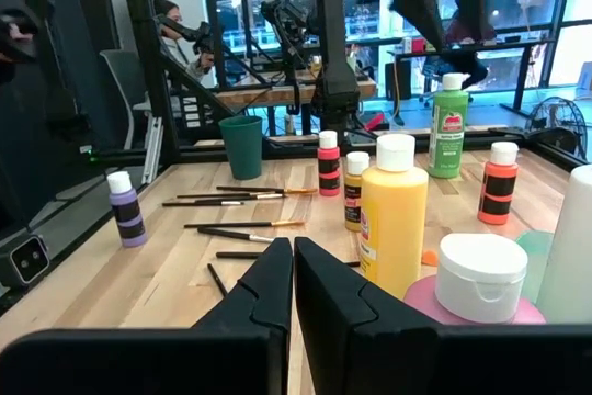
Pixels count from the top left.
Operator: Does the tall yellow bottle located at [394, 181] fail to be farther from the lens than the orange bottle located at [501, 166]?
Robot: Yes.
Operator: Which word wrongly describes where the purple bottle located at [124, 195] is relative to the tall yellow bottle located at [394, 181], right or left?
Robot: Right.
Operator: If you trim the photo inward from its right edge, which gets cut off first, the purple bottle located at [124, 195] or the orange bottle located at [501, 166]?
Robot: The orange bottle.
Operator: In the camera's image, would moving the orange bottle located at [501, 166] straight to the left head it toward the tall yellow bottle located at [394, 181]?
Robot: Yes.
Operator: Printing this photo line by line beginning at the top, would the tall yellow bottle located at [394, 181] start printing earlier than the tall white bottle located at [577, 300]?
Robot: Yes.
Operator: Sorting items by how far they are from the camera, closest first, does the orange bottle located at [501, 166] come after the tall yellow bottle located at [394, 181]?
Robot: Yes.
